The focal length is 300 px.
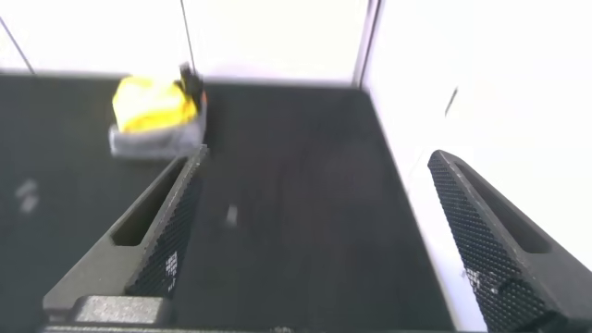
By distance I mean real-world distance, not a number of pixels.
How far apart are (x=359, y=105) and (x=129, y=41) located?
21.90 inches

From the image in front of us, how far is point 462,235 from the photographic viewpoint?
100mm

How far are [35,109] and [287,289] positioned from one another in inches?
26.04

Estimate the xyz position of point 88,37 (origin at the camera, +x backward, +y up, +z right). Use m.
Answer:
(-0.683, 0.304, -0.472)

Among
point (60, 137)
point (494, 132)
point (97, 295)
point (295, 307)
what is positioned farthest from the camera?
point (60, 137)

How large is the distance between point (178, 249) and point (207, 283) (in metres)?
0.326

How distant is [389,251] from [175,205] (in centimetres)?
40.0

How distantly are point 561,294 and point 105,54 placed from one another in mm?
874

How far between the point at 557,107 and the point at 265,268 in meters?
0.355

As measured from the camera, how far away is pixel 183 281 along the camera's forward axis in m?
0.387

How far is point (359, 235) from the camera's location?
0.452 metres

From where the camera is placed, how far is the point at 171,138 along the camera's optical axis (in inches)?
20.53

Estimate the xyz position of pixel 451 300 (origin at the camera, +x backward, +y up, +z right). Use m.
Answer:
(-0.382, -0.167, 0.202)

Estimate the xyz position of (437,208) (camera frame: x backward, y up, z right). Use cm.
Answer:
(-42.8, -5.5, 20.6)

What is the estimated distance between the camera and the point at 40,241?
0.415 meters

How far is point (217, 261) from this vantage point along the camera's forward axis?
16.11 inches

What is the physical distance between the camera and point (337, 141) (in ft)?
1.996

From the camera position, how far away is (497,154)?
317 mm

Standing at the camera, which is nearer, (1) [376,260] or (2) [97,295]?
(2) [97,295]

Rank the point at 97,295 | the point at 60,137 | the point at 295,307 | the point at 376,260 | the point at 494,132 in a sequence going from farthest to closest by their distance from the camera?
the point at 60,137
the point at 376,260
the point at 295,307
the point at 494,132
the point at 97,295

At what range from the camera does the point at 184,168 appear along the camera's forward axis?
0.108 meters

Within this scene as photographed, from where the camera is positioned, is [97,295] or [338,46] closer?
[97,295]

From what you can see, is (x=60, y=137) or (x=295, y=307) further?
(x=60, y=137)
